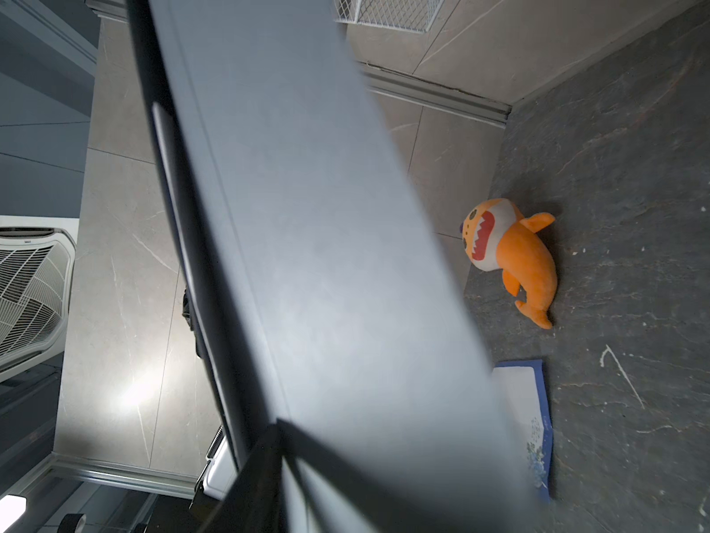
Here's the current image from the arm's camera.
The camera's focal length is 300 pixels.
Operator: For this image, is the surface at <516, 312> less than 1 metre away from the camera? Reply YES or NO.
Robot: YES
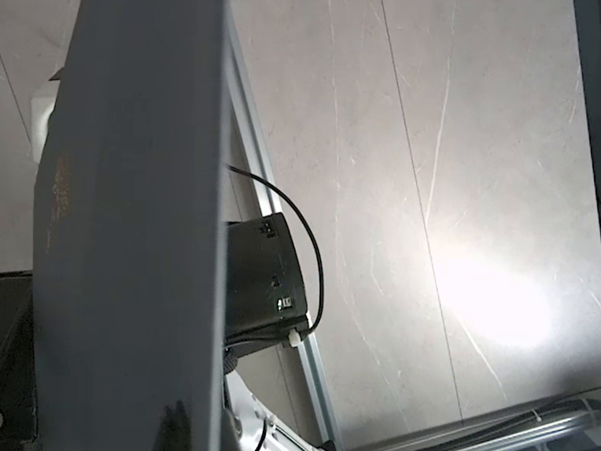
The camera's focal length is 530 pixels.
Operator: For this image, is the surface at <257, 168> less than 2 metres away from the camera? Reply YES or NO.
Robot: YES
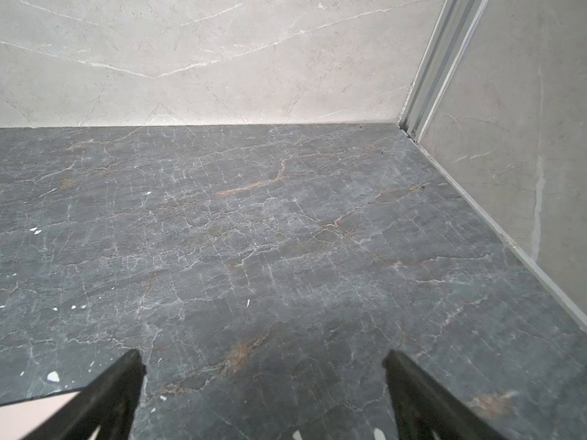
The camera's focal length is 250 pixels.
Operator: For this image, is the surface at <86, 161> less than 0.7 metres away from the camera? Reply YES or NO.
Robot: YES
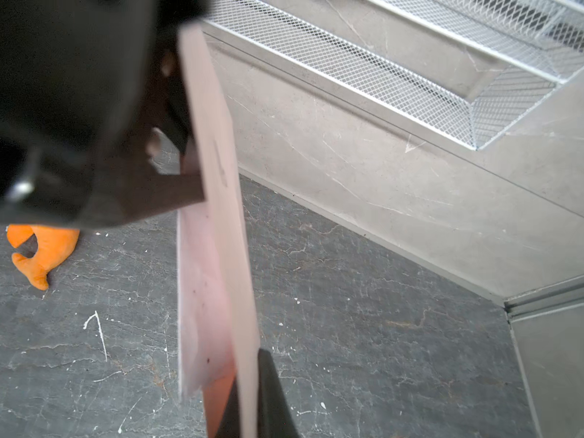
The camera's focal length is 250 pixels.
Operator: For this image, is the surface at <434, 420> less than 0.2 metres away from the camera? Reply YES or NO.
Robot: NO
